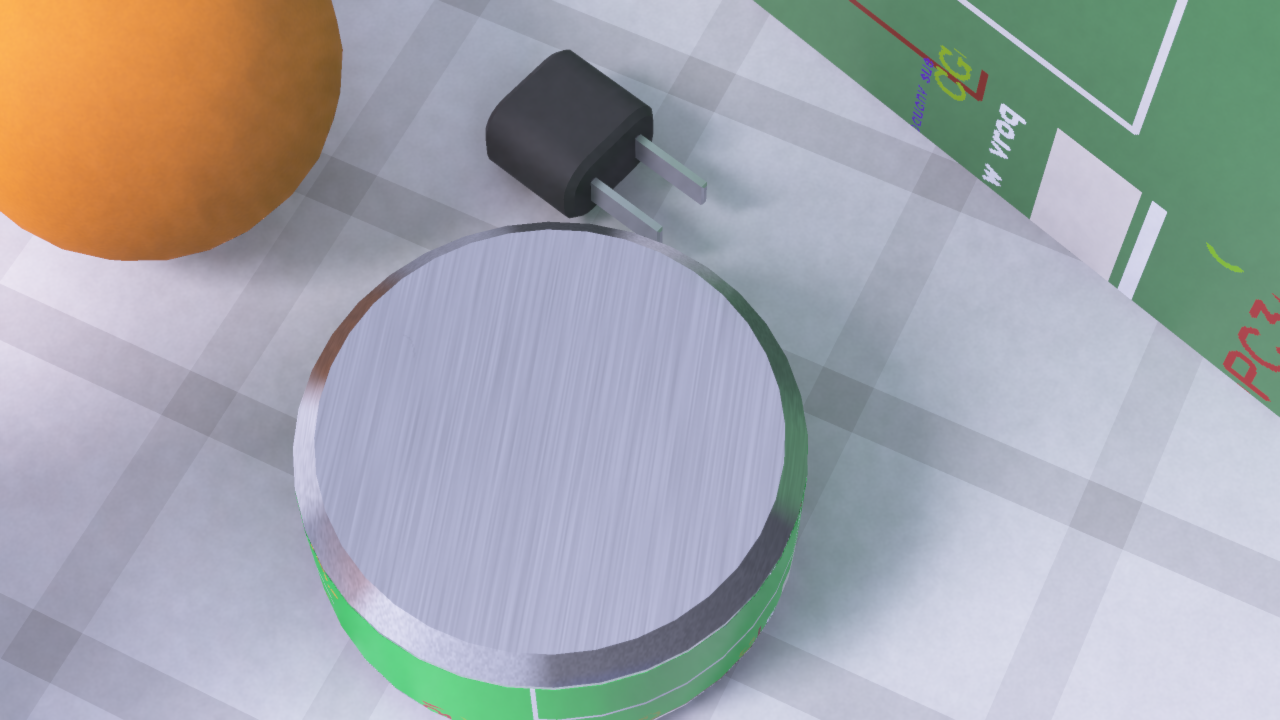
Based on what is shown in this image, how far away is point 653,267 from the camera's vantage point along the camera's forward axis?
374 mm

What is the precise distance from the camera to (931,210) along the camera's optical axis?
42.0 cm

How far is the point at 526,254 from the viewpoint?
0.375 meters

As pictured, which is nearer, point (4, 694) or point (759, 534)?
point (759, 534)

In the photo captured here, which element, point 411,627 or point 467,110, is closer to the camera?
point 411,627

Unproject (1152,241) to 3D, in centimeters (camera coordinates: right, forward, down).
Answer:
(9.1, 39.2, -2.1)

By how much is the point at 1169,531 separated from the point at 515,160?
0.137m

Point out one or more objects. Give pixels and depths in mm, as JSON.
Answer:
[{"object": "charger", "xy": [581, 142], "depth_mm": 406}]

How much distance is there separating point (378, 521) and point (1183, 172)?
5.78 inches

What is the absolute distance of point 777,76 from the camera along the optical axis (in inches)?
17.11

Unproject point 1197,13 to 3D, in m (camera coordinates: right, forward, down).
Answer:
(0.086, 0.341, -0.054)

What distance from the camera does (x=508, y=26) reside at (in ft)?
1.444

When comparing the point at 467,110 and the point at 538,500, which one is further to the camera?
the point at 467,110

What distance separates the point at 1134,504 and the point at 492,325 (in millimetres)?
119

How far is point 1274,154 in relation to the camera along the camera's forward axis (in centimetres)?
35.0

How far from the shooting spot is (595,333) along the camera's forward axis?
0.368 meters

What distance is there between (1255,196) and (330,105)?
16.1 cm

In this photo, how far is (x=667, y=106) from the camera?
0.431 metres
